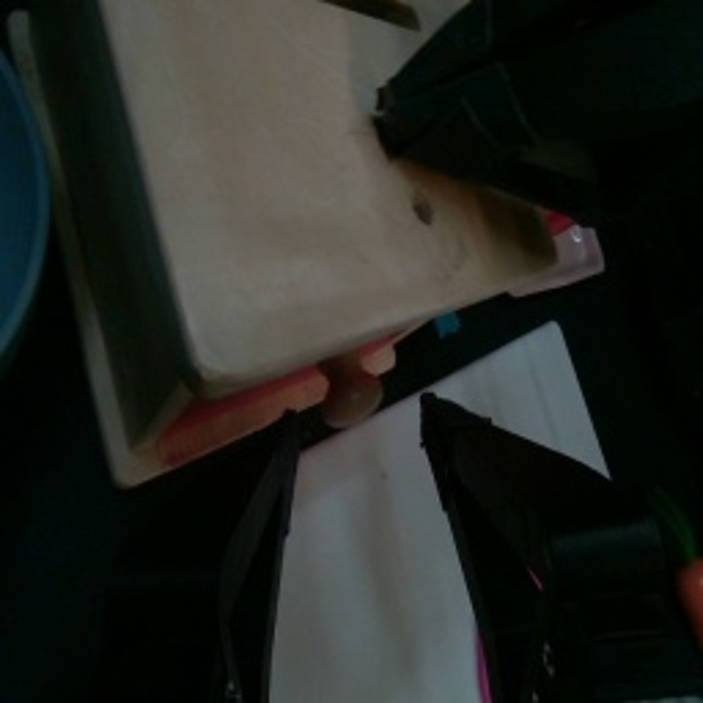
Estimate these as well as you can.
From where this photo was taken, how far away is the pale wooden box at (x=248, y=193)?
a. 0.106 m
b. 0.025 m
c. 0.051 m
a
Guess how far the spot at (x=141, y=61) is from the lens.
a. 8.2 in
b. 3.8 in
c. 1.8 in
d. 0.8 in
b
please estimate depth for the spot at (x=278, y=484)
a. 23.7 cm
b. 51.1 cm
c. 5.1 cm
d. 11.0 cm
d
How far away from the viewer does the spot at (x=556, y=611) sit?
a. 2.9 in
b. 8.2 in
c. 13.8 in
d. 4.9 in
a
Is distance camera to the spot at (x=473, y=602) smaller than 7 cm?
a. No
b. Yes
a
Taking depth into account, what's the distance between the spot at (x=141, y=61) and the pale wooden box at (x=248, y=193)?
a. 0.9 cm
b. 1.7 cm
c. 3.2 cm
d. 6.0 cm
c
